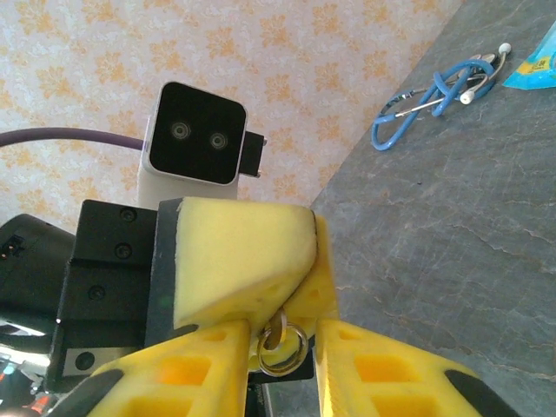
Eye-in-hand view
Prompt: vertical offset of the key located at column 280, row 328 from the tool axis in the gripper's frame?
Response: 0.5 cm up

